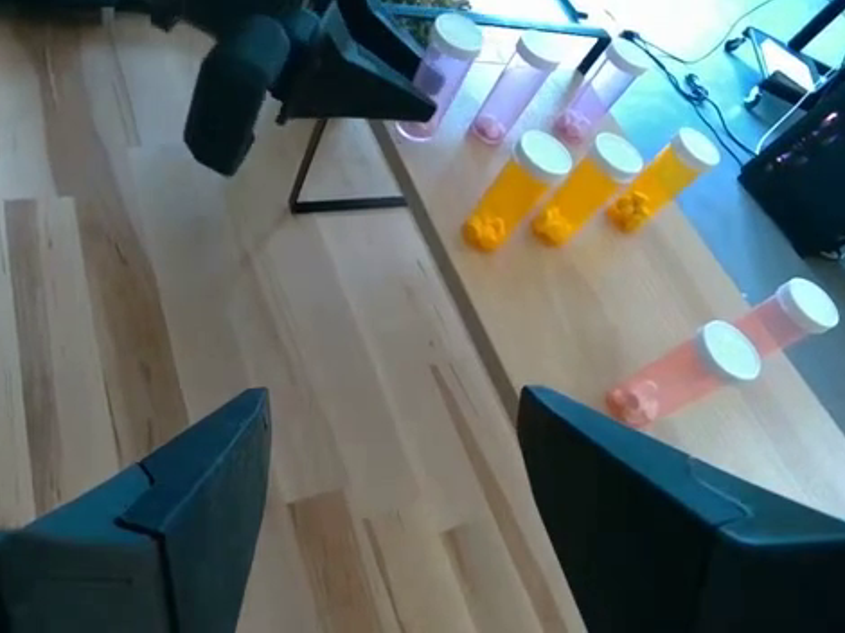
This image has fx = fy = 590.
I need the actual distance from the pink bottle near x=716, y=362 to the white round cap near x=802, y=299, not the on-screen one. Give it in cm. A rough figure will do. About 7 centimetres.
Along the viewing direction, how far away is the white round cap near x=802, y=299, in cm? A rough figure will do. It's 27 centimetres away.
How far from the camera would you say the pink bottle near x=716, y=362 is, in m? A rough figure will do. Its depth is about 0.23 metres.
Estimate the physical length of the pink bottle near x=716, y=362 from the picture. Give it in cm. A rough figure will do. 6 centimetres or so.
